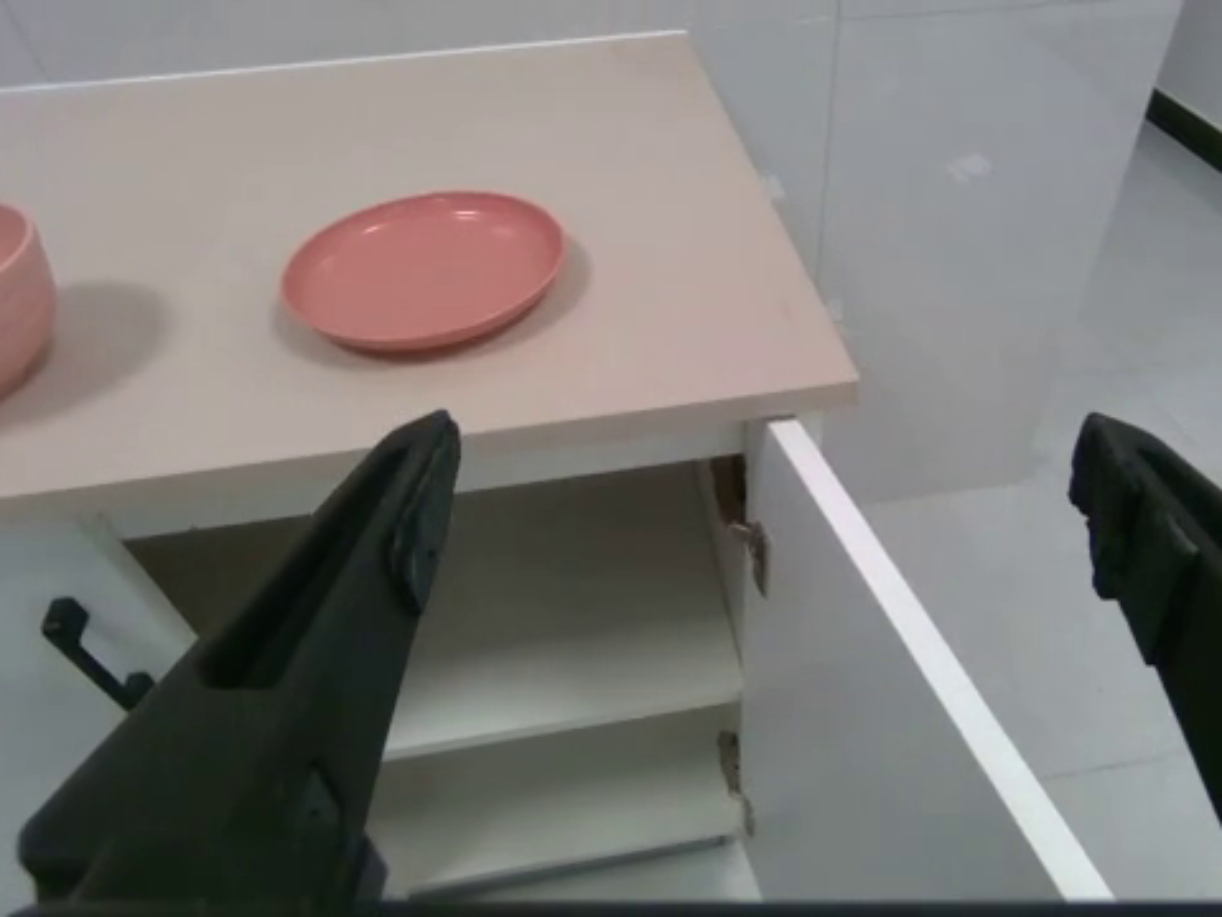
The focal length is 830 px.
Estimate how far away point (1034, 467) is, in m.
1.387
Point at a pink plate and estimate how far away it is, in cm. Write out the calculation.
Location: (431, 266)
Endpoints: (283, 295), (564, 248)
Size in the image = √((564 - 283)² + (295 - 248)²) = 285 px
Actual size ≈ 16.6 cm
Depth = focal length · actual size / size in the image = 830 · 16.6 / 285 = 48.3 cm
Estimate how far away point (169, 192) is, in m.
0.606
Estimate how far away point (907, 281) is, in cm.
113.4
